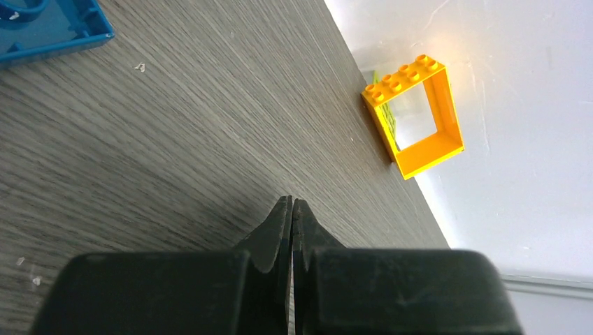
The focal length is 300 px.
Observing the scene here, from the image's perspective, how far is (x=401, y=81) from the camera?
0.829 ft

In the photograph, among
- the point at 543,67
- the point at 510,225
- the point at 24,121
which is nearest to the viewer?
the point at 24,121

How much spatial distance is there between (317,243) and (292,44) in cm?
13.9

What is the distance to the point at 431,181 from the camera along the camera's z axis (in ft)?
1.400

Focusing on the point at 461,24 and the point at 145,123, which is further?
the point at 461,24

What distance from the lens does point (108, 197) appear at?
0.308 feet

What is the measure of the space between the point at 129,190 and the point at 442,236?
1.703ft

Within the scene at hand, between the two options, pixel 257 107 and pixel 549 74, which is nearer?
pixel 257 107

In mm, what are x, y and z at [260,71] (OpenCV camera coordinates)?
(-19, -52, 159)

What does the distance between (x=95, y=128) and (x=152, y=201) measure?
0.030 m

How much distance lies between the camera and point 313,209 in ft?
0.625

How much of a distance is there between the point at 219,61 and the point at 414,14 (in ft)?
0.599

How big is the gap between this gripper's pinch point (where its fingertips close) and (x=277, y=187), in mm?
17

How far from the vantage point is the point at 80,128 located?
0.292 feet

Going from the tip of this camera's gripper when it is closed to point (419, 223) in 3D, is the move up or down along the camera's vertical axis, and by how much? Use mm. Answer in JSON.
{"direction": "down", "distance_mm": 53}

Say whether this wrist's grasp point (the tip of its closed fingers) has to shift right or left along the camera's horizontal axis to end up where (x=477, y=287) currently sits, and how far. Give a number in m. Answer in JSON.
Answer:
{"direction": "right", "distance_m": 0.022}

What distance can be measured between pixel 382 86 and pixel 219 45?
6.50 inches

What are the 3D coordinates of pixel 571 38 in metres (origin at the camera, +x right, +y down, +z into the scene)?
(0.210, -0.100, 0.228)

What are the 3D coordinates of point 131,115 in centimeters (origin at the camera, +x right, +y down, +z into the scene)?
(-5.6, -1.8, 10.2)

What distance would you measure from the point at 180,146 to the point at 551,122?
0.351 m

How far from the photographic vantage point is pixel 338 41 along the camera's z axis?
240 millimetres

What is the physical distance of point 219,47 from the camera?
137 millimetres

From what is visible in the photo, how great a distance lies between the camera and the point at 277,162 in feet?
0.540

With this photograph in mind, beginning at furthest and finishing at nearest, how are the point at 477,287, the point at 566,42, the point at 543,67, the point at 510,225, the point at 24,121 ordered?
the point at 510,225
the point at 543,67
the point at 566,42
the point at 24,121
the point at 477,287

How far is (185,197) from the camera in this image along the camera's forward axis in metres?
0.116

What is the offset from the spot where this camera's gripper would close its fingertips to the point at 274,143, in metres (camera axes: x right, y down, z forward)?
(-0.009, -0.032, 0.014)

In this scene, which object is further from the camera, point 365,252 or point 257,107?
point 257,107
